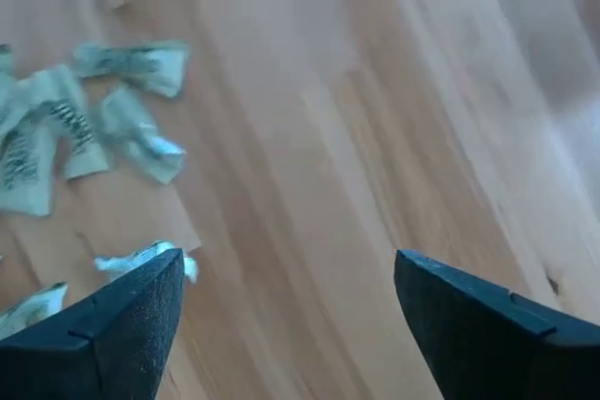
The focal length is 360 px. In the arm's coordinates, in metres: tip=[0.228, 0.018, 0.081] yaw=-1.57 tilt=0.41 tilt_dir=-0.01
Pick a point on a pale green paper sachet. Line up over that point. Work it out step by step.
Pale green paper sachet: pixel (149, 66)
Where the gripper would land: (278, 243)
Offset right in the image ~ -0.072 m
Offset up in the image ~ 0.097 m
Image right, in the arm's axes = (cos(yaw), sin(yaw)) = (cos(-1.57), sin(-1.57)) = (0.001, -1.000)
Image up, in the arm's axes = (-sin(yaw), cos(yaw)) = (1.000, 0.001)
Move = offset right * image right + offset up * image up = -0.072 * (0.001, -1.000) + 0.097 * (1.000, 0.001) = (0.097, 0.072) m
Goal = tip + move = (0.228, 0.018) + (0.097, 0.072) = (0.325, 0.090) m
Length of the move = sqrt(0.097**2 + 0.072**2) = 0.121 m
Already lined up (within 0.02 m)? 0.121 >= 0.02, so no
